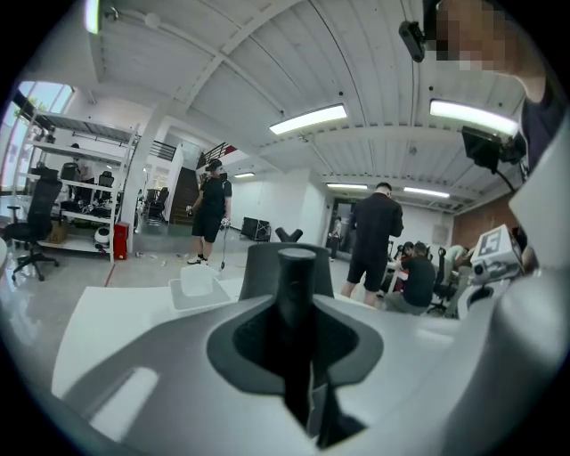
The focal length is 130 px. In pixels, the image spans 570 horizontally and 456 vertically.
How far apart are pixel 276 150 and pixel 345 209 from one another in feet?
11.825

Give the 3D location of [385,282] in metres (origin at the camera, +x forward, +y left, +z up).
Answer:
(2.004, -1.741, -0.996)

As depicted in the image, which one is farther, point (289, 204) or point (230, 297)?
point (289, 204)

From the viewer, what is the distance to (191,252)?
7.905ft

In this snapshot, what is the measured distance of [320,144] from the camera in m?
2.649

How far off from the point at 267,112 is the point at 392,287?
138.61 inches

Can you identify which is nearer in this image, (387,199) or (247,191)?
(387,199)

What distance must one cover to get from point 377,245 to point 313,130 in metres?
2.322

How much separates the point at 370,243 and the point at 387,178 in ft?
10.244

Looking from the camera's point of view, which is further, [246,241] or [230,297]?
[246,241]

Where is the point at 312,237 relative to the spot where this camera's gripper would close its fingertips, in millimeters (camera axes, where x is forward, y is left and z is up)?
(4500, -831, -294)

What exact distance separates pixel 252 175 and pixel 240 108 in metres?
2.722

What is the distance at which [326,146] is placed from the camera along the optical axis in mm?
2658

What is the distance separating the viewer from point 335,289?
2.291 metres

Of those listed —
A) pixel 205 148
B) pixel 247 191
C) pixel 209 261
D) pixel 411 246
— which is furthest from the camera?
pixel 205 148

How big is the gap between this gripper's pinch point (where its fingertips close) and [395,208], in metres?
1.395

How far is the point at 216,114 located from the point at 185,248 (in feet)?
9.273

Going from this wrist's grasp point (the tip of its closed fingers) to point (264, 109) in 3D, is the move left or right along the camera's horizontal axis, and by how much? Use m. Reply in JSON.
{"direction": "left", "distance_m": 0.402}

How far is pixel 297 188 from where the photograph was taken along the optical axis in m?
3.932

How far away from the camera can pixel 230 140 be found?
2623mm

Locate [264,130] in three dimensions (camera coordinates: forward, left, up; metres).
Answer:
(2.465, 0.488, 2.056)

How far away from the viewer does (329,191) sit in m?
5.071

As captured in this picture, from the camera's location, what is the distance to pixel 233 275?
2.116 m

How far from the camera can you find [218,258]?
105.35 inches

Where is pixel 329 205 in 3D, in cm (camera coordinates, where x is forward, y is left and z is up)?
(530.7, -171.1, 90.4)

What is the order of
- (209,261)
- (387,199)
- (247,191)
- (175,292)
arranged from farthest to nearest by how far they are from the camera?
(247,191) → (209,261) → (387,199) → (175,292)

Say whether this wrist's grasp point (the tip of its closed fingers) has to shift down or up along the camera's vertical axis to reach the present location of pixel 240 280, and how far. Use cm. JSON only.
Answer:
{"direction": "down", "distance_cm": 15.6}
